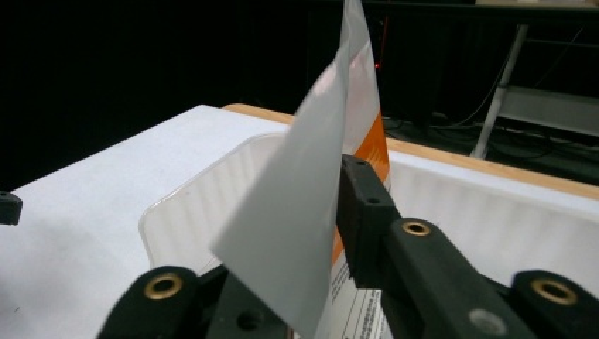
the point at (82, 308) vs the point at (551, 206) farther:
the point at (82, 308)
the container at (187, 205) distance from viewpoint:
20 centimetres
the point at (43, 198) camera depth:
34 centimetres
